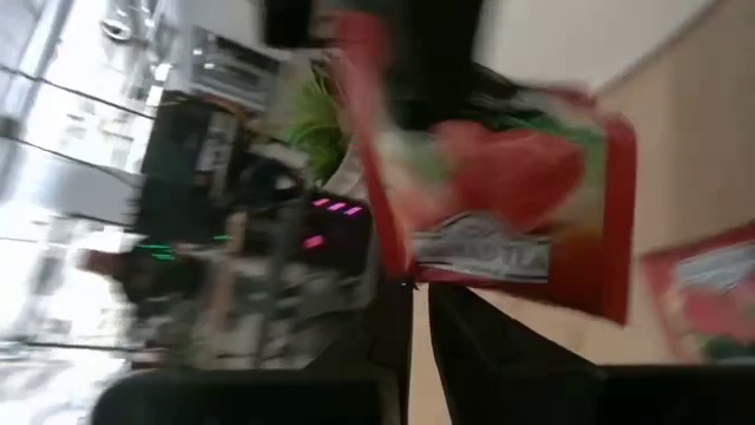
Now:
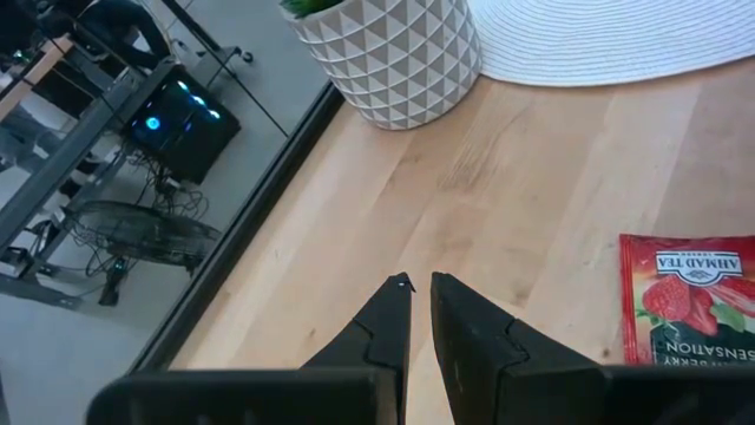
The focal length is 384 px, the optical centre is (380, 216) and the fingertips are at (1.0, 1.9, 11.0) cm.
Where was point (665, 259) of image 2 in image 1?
[685, 268]
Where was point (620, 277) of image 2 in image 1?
[654, 298]
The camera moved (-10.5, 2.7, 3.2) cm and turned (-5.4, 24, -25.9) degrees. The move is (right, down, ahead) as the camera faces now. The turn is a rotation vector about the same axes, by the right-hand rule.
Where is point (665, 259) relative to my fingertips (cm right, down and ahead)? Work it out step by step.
In image 1: (685, 268)
Lens distortion: small
Without the rotation = (685, 268) rotated by (5.4, -24, 25.9) degrees = (447, 297)
Disparity in x = 447 − 665 = -218 px
Pixels from centre = 447 − 380 = 67 px
Depth = (focal length × move right − pixels from centre × move ahead) / disparity = (384 × (-10.5) − 67 × 3.2) / (-218) = (-4032 − 214.4) / (-218) = -4246.4 / (-218) = 19.5 cm
Right of the camera ≈ 14.7 cm
Down from the camera ≈ 2.2 cm
Offset = (right, down, depth) − fingertips = (14.7, 2.2, 19.5) − (1.0, 1.9, 11.0) = (13.7, 0.3, 8.5) cm
Would the fingertips close on that exact spot? no
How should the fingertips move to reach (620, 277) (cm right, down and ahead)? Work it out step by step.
In image 1: (654, 298)
Lens distortion: small
Without the rotation = (654, 298) rotated by (5.4, -24, 25.9) degrees = (417, 312)
Disparity in x = 417 − 620 = -203 px
Pixels from centre = 417 − 380 = 37 px
Depth = (focal length × move right − pixels from centre × move ahead) / disparity = (384 × (-10.5) − 37 × 3.2) / (-203) = (-4032 − 118.4) / (-203) = -4150.4 / (-203) = 20.4 cm
Right of the camera ≈ 12.9 cm
Down from the camera ≈ 3.3 cm
Offset = (right, down, depth) − fingertips = (12.9, 3.3, 20.4) − (1.0, 1.9, 11.0) = (11.9, 1.4, 9.4) cm
Would the fingertips close on that exact spot? no
